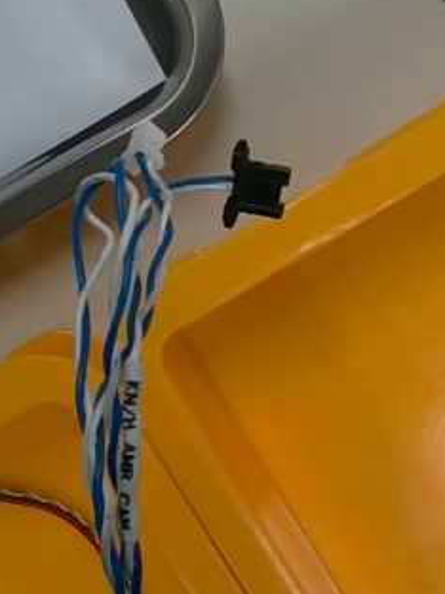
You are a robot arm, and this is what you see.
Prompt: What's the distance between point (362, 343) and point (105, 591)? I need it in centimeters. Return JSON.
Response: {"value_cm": 14.1}

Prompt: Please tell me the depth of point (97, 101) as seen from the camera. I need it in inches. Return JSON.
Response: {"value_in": 10.4}

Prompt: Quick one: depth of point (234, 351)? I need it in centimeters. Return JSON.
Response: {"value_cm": 28.9}

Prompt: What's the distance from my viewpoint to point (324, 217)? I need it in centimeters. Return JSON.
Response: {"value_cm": 21.7}

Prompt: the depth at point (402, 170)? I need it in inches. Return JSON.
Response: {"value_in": 8.6}

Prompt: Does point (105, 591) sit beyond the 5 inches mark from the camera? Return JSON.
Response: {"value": true}

